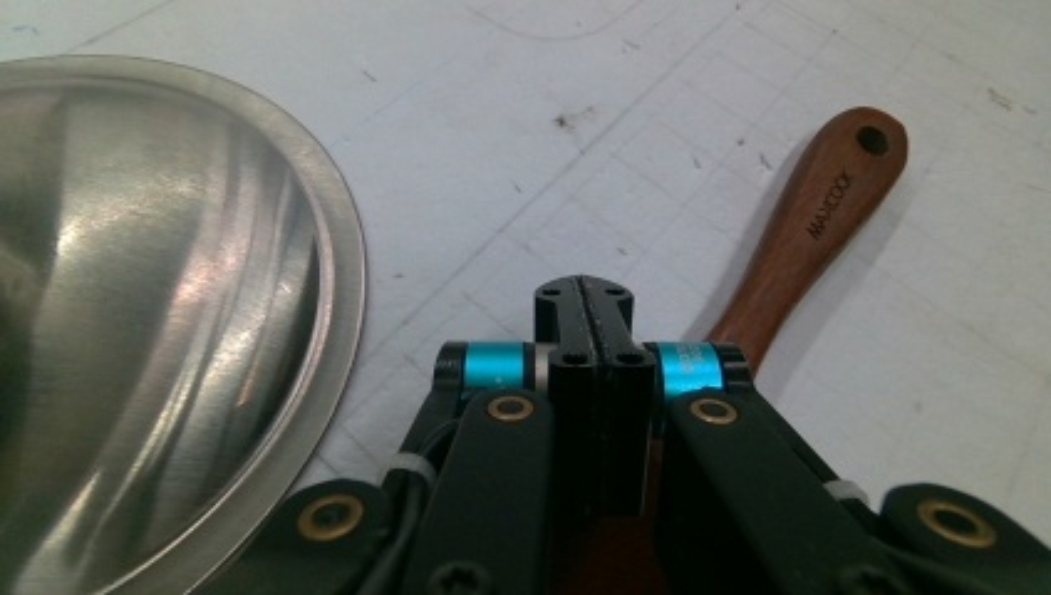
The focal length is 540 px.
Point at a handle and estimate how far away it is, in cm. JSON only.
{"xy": [851, 162], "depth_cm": 14.0}
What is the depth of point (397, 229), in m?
0.133
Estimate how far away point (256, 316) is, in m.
0.116
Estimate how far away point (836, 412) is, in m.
0.123
